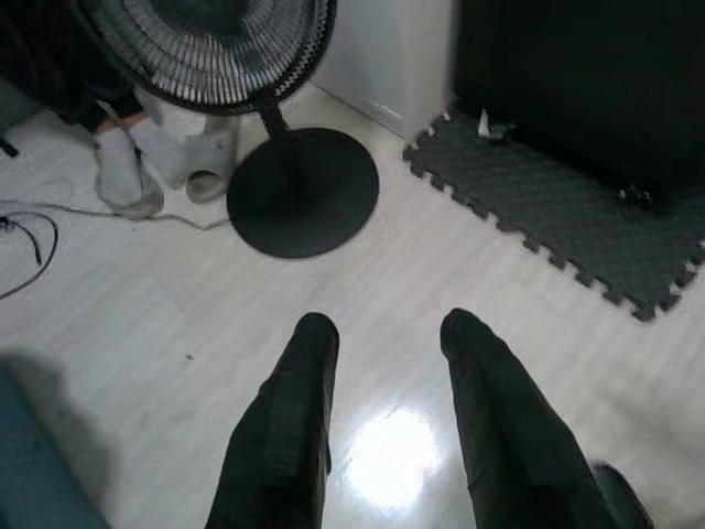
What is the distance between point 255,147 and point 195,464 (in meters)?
0.65

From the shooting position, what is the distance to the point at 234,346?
82.1 centimetres

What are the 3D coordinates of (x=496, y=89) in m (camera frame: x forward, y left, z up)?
(0.848, -0.267, 0.329)

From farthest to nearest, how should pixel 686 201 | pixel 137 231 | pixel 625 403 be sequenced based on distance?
pixel 137 231 → pixel 686 201 → pixel 625 403

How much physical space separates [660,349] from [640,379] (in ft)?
0.21

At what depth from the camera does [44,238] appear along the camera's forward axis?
0.98 metres

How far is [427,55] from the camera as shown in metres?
0.81

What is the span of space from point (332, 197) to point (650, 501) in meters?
0.73

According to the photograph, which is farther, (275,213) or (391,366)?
(275,213)

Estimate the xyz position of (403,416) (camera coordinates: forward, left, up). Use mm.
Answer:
(731, -79, -250)

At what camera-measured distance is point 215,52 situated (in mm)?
573

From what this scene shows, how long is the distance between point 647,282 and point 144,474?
3.001 ft

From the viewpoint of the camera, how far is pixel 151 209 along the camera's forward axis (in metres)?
0.97

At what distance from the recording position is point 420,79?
845 millimetres

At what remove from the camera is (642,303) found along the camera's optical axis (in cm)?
75.1

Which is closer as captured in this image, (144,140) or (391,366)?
(391,366)

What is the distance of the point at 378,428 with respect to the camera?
72.8cm

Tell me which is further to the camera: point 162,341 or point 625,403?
point 162,341

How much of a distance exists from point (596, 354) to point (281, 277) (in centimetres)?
57.2

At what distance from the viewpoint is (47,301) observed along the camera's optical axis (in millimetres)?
916

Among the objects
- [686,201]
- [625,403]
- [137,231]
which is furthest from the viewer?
[137,231]

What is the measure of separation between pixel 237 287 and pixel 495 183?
54.4cm

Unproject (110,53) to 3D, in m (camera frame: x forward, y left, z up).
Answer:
(0.516, 0.283, 0.243)
